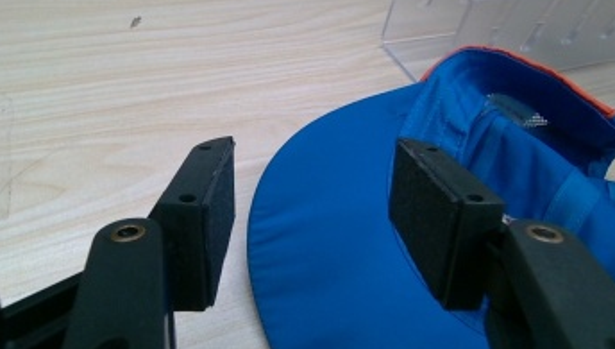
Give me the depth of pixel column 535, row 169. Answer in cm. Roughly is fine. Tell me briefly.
Roughly 18 centimetres from the viewpoint.
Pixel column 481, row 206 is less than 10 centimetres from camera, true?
yes
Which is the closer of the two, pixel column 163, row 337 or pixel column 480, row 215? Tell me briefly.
Closer: pixel column 163, row 337
